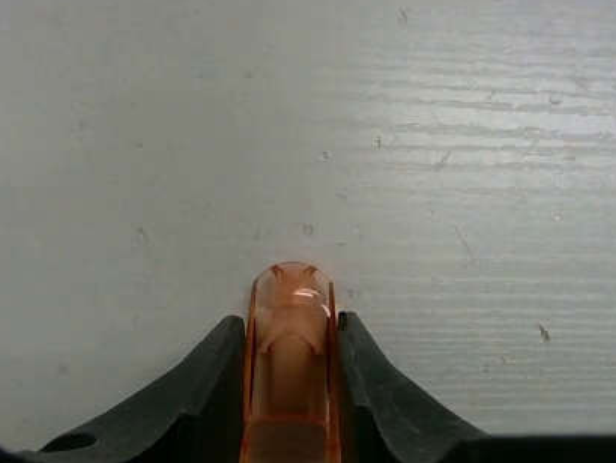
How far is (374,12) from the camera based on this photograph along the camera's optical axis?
0.506 feet

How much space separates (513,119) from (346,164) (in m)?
0.04

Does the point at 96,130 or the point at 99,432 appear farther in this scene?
the point at 96,130

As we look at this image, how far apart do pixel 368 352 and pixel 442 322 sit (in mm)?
40

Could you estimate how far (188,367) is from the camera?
0.350 ft

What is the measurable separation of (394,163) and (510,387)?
6.3 centimetres

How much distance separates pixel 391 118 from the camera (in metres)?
0.15

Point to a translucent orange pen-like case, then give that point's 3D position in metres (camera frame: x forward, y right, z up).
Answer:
(287, 397), at (0.131, -0.005, -0.037)

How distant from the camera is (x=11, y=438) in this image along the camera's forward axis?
0.15 meters

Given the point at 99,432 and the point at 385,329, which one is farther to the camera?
the point at 385,329

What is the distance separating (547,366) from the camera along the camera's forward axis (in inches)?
5.72

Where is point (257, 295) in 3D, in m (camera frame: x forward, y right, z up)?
(0.147, -0.012, -0.016)

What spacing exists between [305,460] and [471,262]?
63 millimetres

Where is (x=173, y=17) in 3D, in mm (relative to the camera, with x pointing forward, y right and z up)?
(157, -35, 56)

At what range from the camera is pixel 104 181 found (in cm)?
15.4

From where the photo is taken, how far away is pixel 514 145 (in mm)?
150

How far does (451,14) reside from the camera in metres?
0.15
